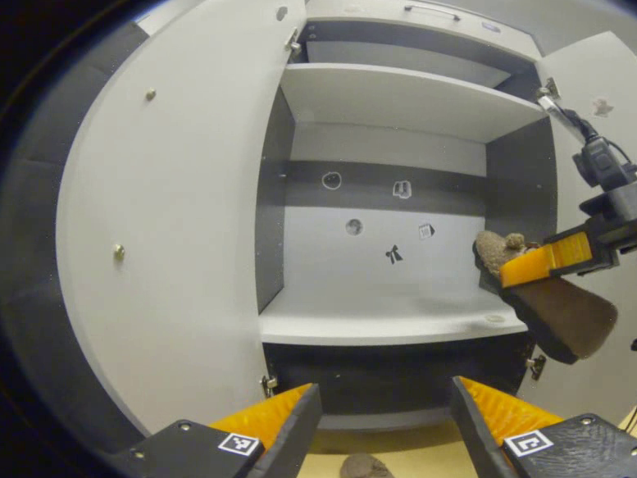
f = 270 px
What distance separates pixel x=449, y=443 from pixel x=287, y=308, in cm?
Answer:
44.2 centimeters
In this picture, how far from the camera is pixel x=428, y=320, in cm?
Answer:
35.8 centimeters
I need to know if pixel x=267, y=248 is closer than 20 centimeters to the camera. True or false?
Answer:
False
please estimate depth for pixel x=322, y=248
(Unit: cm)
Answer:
58.2 centimeters
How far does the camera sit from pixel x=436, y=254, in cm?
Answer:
55.5 centimeters
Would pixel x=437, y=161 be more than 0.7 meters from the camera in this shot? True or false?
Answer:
False
